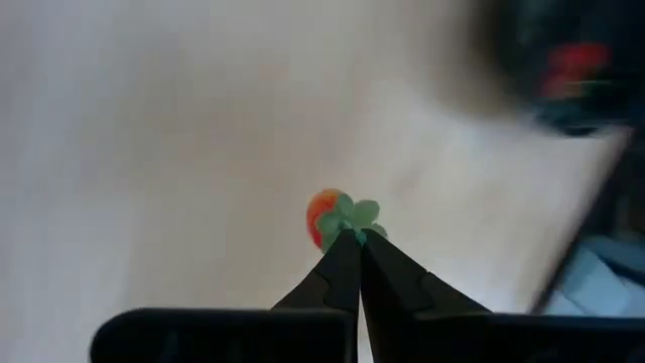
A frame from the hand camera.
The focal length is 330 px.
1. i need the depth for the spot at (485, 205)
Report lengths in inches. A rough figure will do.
11 inches
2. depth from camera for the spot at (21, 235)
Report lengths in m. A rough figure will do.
0.15 metres
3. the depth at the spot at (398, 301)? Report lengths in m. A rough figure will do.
0.06 metres
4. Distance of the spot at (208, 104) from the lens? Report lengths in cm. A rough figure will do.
16 centimetres
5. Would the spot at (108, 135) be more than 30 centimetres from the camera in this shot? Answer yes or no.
No
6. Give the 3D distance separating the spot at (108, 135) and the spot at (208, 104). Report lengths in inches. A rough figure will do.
2 inches
